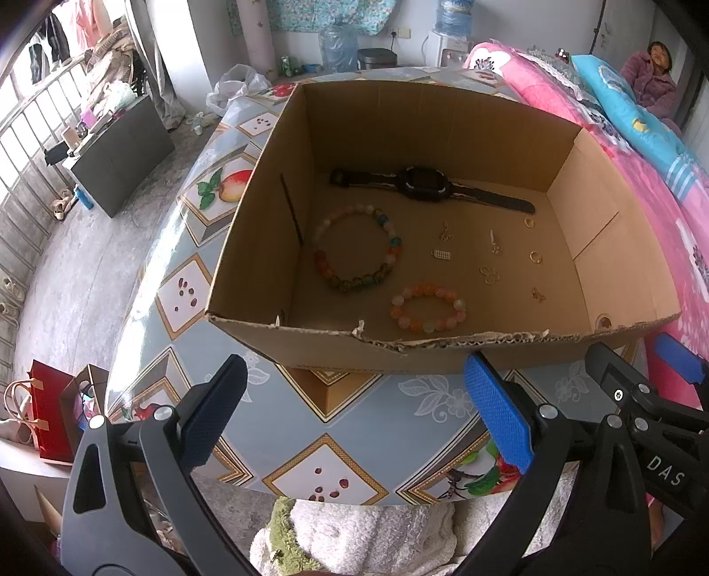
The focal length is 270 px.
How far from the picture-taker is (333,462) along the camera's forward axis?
164mm

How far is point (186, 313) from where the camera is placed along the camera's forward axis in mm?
217

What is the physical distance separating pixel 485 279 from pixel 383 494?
0.198 meters

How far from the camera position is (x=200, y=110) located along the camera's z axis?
4.295 ft

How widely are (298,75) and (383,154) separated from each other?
1910 millimetres

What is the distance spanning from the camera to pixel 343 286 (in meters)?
0.221

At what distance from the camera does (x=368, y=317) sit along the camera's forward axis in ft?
0.700

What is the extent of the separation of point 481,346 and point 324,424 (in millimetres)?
134

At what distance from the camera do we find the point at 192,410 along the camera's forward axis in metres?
0.065

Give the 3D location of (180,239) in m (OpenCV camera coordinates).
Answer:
(-0.197, -0.048, 0.256)

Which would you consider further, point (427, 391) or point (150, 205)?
point (150, 205)

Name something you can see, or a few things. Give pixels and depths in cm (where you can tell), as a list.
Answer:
- cardboard box [443, 349]: 10.1 cm
- big bead bracelet [356, 247]
- small orange bracelet [428, 308]
- black watch [428, 185]: 26.0 cm

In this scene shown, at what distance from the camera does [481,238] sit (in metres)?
0.246

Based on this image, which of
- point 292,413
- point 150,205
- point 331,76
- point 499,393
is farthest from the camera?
point 150,205

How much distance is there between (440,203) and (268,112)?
32.5 cm

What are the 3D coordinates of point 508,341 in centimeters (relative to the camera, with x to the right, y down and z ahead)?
(5.9, 2.3, 9.2)

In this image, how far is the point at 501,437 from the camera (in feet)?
0.223

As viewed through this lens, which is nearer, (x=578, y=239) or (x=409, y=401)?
(x=409, y=401)
